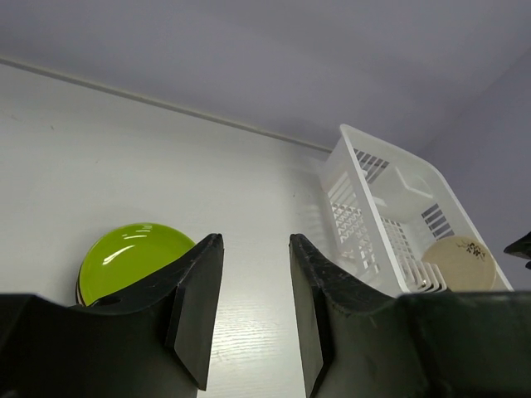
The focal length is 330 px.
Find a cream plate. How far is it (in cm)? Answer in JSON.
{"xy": [459, 265], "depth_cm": 67.5}
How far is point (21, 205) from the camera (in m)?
0.42
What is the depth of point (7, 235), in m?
0.39
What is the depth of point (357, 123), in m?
0.91
